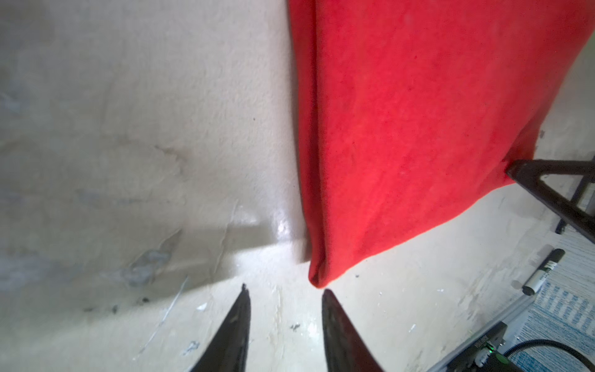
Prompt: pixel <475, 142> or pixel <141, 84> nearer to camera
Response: pixel <141, 84>

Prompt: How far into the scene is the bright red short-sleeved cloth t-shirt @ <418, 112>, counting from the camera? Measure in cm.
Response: 12

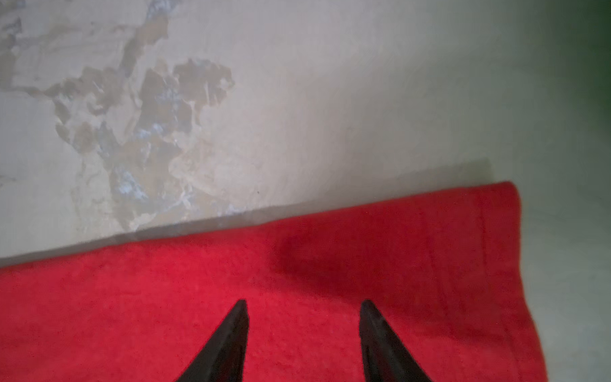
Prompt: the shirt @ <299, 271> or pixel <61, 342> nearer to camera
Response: shirt @ <299, 271>

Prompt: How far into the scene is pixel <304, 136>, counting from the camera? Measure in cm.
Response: 12

